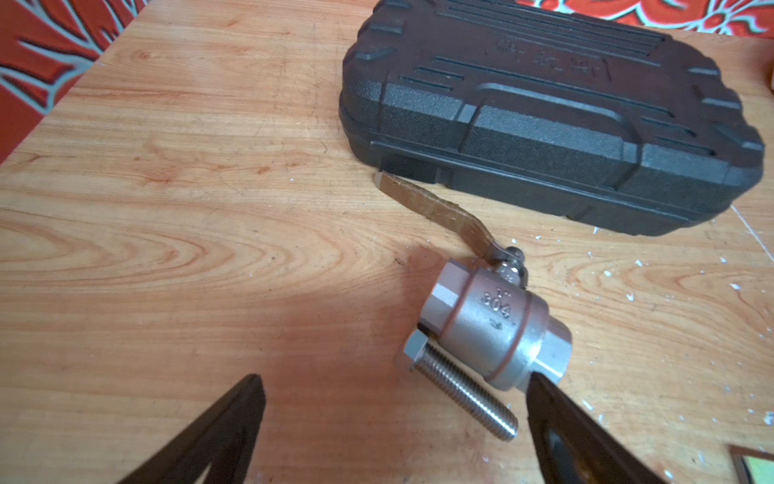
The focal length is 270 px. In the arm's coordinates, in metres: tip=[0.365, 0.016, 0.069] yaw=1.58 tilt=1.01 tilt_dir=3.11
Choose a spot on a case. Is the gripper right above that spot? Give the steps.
Case: pixel (544, 117)
Going straight down, the gripper lands at: (385, 396)
Gap right in the picture ≈ 0.084 m
Gap up in the picture ≈ 0.119 m
Picture right, in the arm's axes = (cos(yaw), sin(yaw)) = (cos(1.58), sin(1.58)) = (-0.009, 1.000)
Picture up, in the arm's axes = (-sin(yaw), cos(yaw)) = (-1.000, -0.009)
Move = gap right × picture right + gap up × picture up = 0.084 × (-0.009, 1.000) + 0.119 × (-1.000, -0.009) = (-0.120, 0.083) m
Target = tip + move = (0.365, 0.016) + (-0.120, 0.083) = (0.245, 0.099) m
Length of the move = √((-0.120)² + 0.083²) = 0.146 m
Lined up (within 0.02 m)? 0.146 ≥ 0.02, so no
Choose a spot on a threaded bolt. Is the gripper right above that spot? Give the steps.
Threaded bolt: pixel (460, 389)
Going straight down, the gripper lands at: (385, 396)
Gap right in the picture ≈ 0.036 m
Gap up in the picture ≈ 0.002 m
Picture right, in the arm's axes = (cos(yaw), sin(yaw)) = (cos(1.58), sin(1.58)) = (-0.009, 1.000)
Picture up, in the arm's axes = (-sin(yaw), cos(yaw)) = (-1.000, -0.009)
Move = gap right × picture right + gap up × picture up = 0.036 × (-0.009, 1.000) + 0.002 × (-1.000, -0.009) = (-0.002, 0.036) m
Target = tip + move = (0.365, 0.016) + (-0.002, 0.036) = (0.363, 0.052) m
Length of the move = √((-0.002)² + 0.036²) = 0.036 m
Lined up (within 0.02 m)? 0.036 ≥ 0.02, so no
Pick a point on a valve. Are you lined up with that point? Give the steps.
Valve: pixel (494, 323)
Going straight down, the gripper lands at: (385, 396)
Gap right in the picture ≈ 0.047 m
Gap up in the picture ≈ 0.024 m
Picture right, in the arm's axes = (cos(yaw), sin(yaw)) = (cos(1.58), sin(1.58)) = (-0.009, 1.000)
Picture up, in the arm's axes = (-sin(yaw), cos(yaw)) = (-1.000, -0.009)
Move = gap right × picture right + gap up × picture up = 0.047 × (-0.009, 1.000) + 0.024 × (-1.000, -0.009) = (-0.024, 0.047) m
Target = tip + move = (0.365, 0.016) + (-0.024, 0.047) = (0.341, 0.063) m
Length of the move = √((-0.024)² + 0.047²) = 0.053 m
Lined up (within 0.02 m)? 0.053 ≥ 0.02, so no
